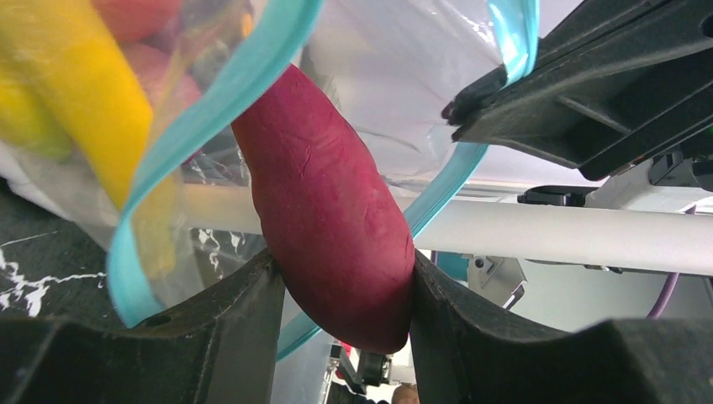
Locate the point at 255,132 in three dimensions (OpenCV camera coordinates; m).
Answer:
(-0.029, -0.022, 0.109)

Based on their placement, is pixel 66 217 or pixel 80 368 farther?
pixel 66 217

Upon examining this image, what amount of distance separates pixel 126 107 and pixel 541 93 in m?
0.171

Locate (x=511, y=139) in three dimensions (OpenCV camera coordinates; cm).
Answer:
(5.9, -2.4, 13.2)

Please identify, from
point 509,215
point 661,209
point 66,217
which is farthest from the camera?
point 661,209

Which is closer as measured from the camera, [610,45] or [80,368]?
[80,368]

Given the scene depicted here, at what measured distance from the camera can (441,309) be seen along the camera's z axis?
7.9cm

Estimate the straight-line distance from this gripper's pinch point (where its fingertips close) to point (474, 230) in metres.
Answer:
0.061

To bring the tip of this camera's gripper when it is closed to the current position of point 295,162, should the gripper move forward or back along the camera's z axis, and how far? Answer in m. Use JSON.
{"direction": "back", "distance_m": 0.041}

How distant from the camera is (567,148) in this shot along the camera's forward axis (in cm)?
15.2

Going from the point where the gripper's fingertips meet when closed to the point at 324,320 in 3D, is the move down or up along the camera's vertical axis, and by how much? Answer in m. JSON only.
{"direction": "down", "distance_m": 0.018}

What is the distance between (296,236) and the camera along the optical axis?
111 millimetres

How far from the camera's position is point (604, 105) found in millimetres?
137

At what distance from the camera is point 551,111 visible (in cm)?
12.9

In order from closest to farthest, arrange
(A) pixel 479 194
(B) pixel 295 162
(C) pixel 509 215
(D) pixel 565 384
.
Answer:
(D) pixel 565 384 → (B) pixel 295 162 → (C) pixel 509 215 → (A) pixel 479 194

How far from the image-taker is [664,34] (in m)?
0.111

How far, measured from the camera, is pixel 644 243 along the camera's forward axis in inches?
5.92

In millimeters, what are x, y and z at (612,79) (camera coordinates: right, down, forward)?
(95, -45, 130)

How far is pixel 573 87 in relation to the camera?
121 mm

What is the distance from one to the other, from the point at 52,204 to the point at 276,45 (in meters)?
0.196

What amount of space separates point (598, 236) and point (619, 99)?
5.6 centimetres

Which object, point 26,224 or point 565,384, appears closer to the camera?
point 565,384

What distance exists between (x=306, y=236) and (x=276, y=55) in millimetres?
51

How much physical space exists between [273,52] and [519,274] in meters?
0.889

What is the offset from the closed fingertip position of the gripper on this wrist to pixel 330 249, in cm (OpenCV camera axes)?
(-0.4, -0.5, -4.1)

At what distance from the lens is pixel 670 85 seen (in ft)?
0.431

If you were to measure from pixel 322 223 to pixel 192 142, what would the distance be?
0.042 metres
